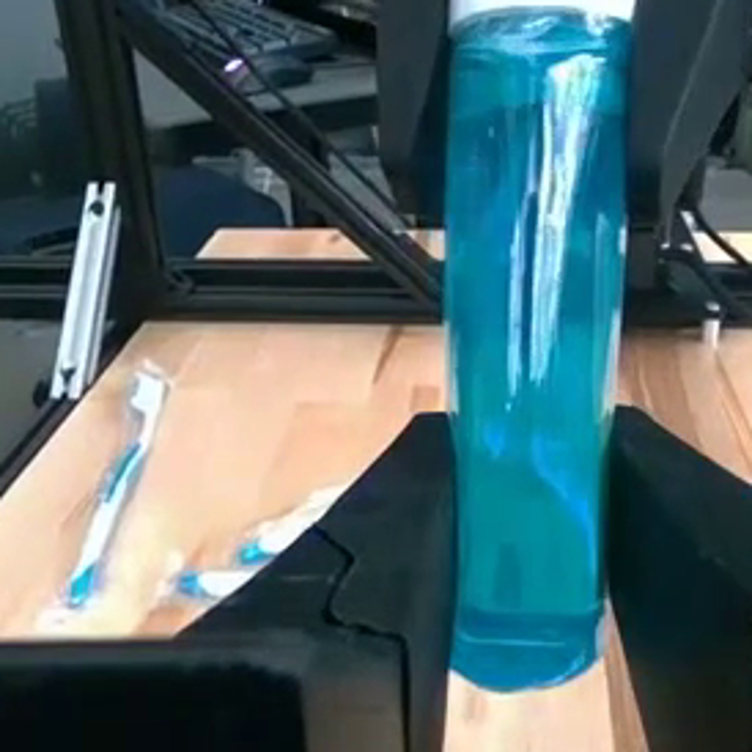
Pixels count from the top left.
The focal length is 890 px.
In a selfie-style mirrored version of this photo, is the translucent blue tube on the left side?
Yes

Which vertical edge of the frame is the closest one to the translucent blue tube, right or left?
Right

